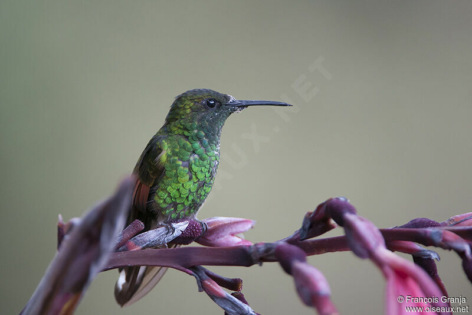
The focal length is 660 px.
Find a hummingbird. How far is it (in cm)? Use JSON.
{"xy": [177, 174], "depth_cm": 19.6}
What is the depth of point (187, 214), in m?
0.204
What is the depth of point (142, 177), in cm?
19.5
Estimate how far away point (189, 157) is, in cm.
20.0
